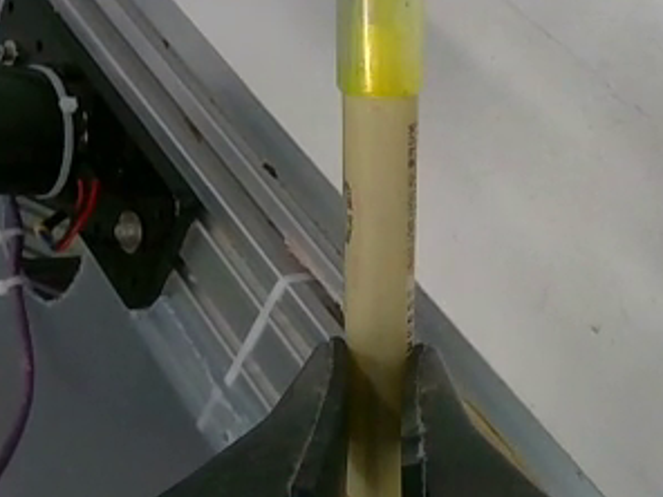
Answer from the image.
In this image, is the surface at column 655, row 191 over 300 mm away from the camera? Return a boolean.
false
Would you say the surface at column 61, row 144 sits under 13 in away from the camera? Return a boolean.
false
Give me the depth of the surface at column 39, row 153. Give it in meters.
0.425 m
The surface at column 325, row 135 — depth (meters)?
0.334 m
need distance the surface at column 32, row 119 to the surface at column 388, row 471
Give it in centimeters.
32.5 cm
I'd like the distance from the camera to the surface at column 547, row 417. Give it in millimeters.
266 mm
